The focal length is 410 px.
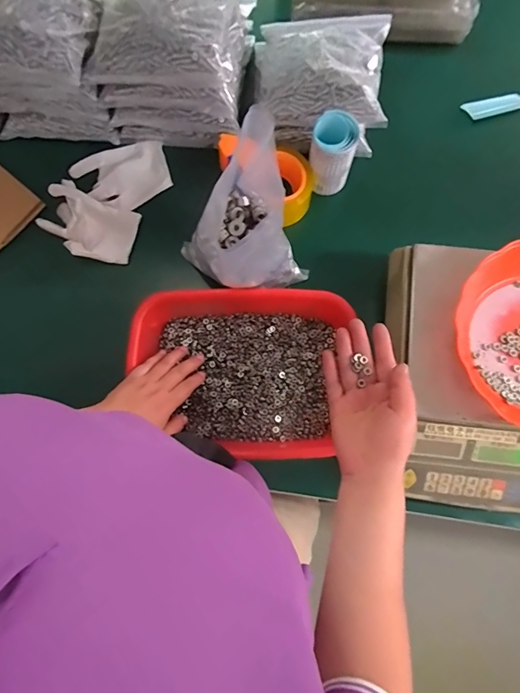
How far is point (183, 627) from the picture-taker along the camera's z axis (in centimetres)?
20.2

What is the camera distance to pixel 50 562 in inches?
7.75

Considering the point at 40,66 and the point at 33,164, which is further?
the point at 33,164

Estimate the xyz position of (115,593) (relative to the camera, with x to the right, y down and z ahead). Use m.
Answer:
(-0.071, 0.121, 0.199)

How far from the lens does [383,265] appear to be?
23.20 inches

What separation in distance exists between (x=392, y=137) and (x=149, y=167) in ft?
1.255

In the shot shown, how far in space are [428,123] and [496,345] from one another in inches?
15.14

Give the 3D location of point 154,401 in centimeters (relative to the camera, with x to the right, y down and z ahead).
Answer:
(-12.5, 6.6, 48.3)

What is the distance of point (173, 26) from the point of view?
496mm

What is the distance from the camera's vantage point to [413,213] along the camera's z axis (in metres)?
0.676

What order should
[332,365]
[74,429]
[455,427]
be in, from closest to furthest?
1. [74,429]
2. [332,365]
3. [455,427]

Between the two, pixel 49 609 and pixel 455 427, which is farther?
pixel 455 427

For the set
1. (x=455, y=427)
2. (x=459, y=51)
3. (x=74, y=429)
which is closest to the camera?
(x=74, y=429)

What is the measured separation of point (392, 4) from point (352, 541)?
74.8 cm

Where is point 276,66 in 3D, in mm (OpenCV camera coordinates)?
(24, -405, 587)

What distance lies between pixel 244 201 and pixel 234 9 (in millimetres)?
276

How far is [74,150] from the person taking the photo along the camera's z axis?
0.647m

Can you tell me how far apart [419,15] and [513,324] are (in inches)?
19.95

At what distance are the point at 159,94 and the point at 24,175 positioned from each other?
0.985 ft

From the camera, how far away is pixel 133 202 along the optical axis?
630mm

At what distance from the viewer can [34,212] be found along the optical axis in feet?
2.046

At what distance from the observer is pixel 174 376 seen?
50.5cm

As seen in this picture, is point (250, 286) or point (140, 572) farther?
point (250, 286)
